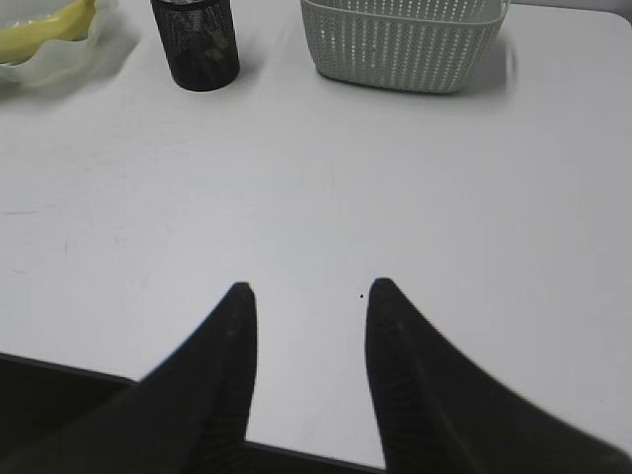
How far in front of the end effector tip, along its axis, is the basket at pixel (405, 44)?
about 0.375 meters
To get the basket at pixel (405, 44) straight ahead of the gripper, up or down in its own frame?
up
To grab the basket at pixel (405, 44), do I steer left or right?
right
